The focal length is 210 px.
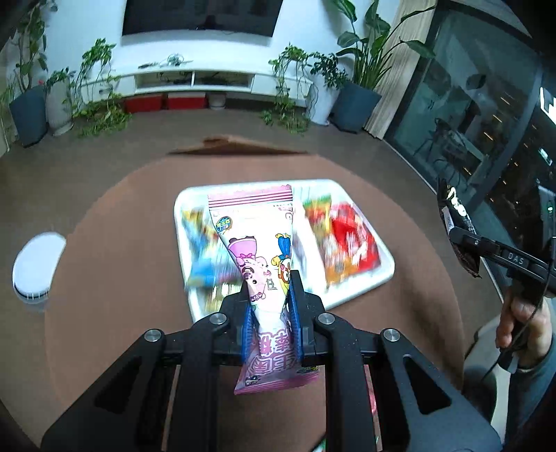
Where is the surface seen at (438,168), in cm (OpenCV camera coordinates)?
(205.5, -67.3, 201.7)

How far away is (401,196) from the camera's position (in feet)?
4.918

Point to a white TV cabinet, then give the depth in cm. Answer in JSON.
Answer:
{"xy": [195, 80], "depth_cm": 136.2}

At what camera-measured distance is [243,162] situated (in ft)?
1.248

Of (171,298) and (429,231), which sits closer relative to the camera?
(171,298)

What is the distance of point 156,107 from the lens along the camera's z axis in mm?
1389

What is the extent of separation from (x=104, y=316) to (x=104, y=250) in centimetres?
8.3

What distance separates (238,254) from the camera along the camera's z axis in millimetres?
103

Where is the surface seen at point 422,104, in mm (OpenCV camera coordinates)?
(1855, -1469, 1870)

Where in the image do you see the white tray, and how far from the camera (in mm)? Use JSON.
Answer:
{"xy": [381, 275], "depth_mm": 249}

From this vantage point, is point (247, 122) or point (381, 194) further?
point (247, 122)

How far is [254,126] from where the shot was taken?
5.060 ft

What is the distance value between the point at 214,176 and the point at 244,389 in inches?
12.21

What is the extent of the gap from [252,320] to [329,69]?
2094mm

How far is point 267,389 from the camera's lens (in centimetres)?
8.1

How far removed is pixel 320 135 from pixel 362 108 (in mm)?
594

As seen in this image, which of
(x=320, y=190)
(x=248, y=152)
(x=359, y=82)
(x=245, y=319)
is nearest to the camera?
(x=245, y=319)

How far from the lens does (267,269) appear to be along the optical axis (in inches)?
3.95

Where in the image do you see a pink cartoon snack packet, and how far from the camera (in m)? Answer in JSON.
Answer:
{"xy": [259, 243], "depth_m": 0.106}

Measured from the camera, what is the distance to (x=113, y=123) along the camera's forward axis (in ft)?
3.752
